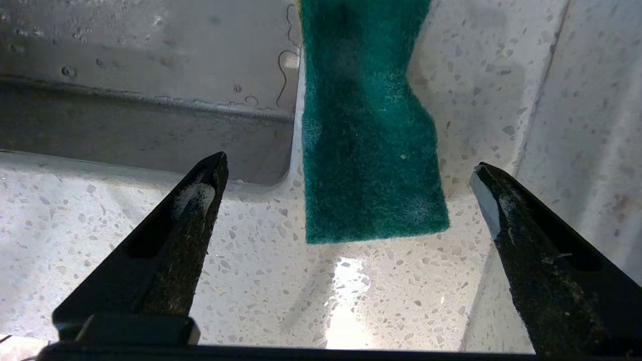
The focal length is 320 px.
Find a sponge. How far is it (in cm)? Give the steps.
Pixel: (369, 151)
Edges: (302, 122), (431, 117)
Apparent span = √((431 − 302)² + (122 − 117)²) = 129 px
Physical span ≈ 5.2 cm
Depth = focal length × physical span ÷ apparent span = 320 × 5.2 ÷ 129 = 12.9 cm
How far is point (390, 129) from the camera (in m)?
0.128
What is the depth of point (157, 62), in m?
0.340
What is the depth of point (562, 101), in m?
0.124
